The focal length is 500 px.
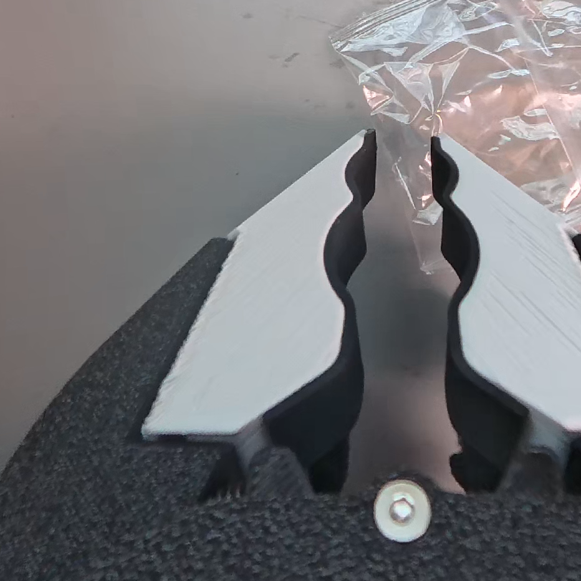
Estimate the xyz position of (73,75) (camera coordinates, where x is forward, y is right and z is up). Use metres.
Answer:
(0.176, -0.069, 0.073)

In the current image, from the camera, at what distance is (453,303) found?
0.14 m

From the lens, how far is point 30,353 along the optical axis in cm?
17.9

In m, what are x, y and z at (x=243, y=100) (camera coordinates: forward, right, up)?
(0.163, -0.014, 0.063)

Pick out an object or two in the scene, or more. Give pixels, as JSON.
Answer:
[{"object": "empty clear plastic bag", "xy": [541, 81]}]

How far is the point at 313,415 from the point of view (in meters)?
0.07

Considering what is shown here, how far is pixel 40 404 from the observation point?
7.02 inches

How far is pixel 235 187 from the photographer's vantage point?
0.16m

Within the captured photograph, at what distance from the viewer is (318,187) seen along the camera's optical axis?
0.353 feet

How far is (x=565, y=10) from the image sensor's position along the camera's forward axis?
0.447 feet

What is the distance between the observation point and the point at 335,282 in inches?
3.73
